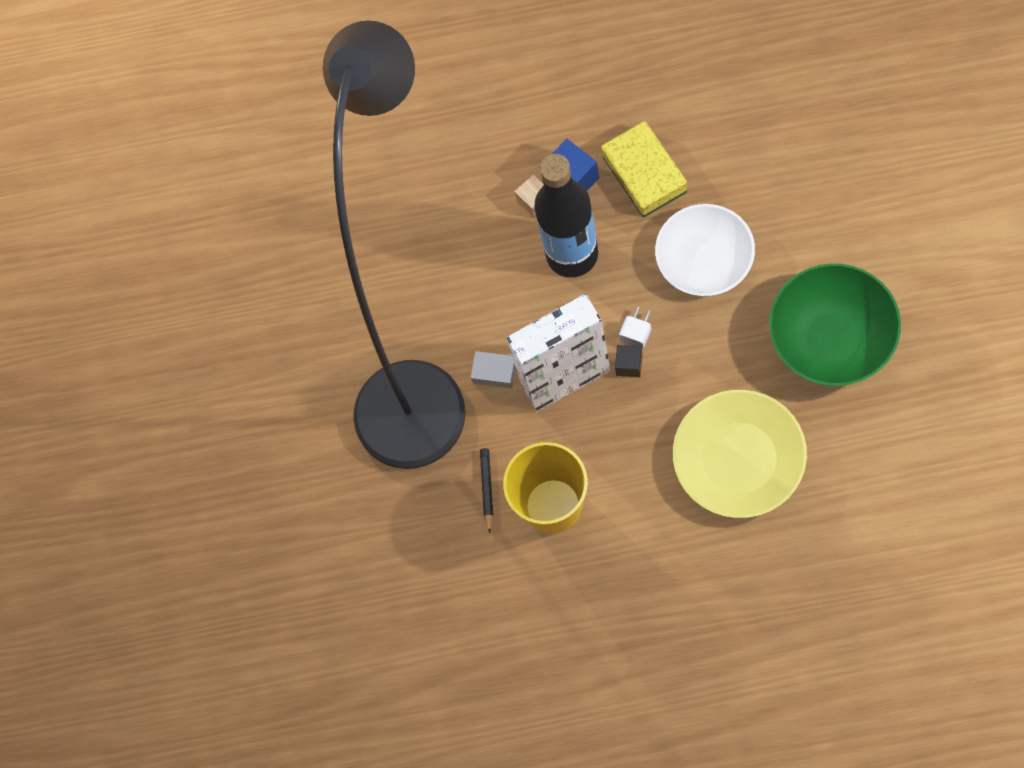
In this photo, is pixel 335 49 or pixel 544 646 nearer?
pixel 335 49

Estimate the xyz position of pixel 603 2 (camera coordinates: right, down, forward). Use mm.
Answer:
(109, -453, 2202)

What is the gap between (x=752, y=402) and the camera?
2.011 meters

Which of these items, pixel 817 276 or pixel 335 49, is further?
pixel 817 276

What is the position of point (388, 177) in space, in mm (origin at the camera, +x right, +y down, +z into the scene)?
(-144, -241, 2161)

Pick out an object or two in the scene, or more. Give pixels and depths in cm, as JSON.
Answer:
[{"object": "bowl", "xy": [835, 324], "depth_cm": 204.2}]

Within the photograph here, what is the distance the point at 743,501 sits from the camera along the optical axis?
1985 millimetres

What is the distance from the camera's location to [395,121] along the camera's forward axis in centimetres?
218.2

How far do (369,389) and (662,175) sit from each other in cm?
40.8

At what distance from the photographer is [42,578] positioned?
205.3 centimetres

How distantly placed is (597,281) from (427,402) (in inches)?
9.35

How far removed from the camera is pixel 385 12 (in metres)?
2.229

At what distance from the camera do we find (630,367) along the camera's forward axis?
6.652ft

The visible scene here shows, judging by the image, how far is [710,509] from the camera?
77.67 inches

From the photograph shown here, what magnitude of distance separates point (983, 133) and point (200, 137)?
91.0 cm

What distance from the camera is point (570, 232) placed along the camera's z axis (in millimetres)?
1976

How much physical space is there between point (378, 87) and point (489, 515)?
20.13 inches

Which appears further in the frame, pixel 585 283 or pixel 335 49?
pixel 585 283
